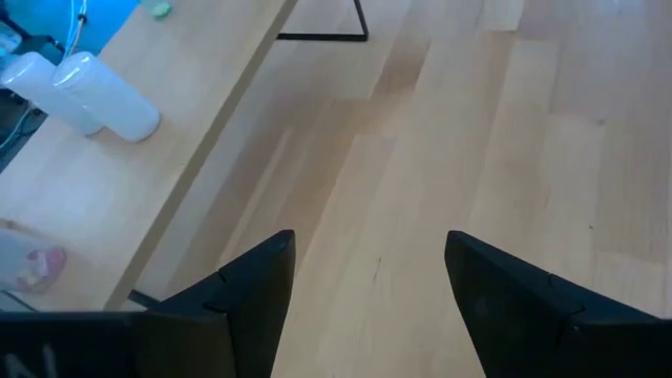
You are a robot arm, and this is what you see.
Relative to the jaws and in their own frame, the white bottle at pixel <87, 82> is 0.174 metres to the left, 0.048 metres up and 0.132 metres forward.
